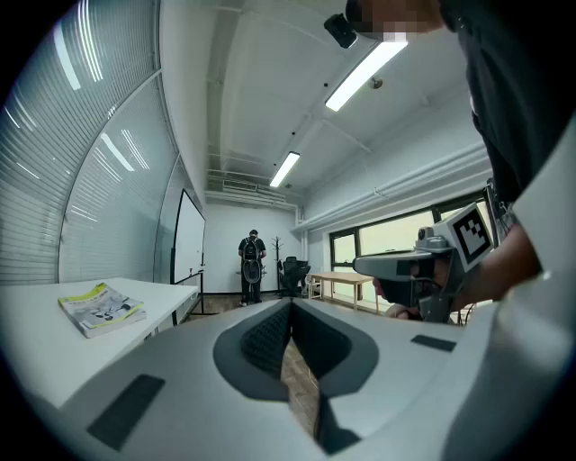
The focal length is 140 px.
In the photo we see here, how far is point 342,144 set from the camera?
88.99 inches

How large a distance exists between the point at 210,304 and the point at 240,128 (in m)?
3.452

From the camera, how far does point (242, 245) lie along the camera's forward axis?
105.76 inches

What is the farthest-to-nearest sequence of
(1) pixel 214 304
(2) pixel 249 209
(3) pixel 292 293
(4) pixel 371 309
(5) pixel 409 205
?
1. (2) pixel 249 209
2. (3) pixel 292 293
3. (1) pixel 214 304
4. (4) pixel 371 309
5. (5) pixel 409 205

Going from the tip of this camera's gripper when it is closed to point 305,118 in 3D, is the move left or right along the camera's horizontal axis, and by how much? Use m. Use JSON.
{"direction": "right", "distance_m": 0.269}

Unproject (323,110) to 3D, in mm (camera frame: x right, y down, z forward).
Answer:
(496, -1687, 1526)

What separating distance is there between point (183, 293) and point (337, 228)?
3015 mm

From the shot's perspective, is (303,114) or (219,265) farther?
(219,265)

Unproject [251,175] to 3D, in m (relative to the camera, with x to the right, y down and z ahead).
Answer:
(-0.885, -1.309, 3.082)

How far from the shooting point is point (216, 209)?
10.769 ft

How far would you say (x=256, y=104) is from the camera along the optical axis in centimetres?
158.3

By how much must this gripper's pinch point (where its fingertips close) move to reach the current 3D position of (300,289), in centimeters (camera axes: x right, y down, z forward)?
(26.8, 135.7, 292.1)

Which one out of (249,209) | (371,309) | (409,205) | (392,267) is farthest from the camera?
(249,209)

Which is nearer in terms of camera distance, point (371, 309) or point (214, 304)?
point (371, 309)

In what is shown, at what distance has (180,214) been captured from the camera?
3.293 ft

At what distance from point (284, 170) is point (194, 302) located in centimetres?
297.7

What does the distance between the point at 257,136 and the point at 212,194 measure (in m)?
1.755

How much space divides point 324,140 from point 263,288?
370.1cm

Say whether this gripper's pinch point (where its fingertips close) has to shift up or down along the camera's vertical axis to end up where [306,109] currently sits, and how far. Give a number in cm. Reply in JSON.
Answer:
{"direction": "up", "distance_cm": 187.6}

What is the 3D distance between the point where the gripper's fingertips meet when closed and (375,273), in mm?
102

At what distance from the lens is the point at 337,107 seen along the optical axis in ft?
4.044

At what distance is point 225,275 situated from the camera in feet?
10.197

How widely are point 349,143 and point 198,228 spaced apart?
2.933 meters

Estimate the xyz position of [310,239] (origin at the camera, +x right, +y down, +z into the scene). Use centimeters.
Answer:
(63.5, 28.1, 394.2)

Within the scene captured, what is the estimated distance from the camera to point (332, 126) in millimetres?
1780

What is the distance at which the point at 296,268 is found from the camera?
117.57 inches

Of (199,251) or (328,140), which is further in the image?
(328,140)
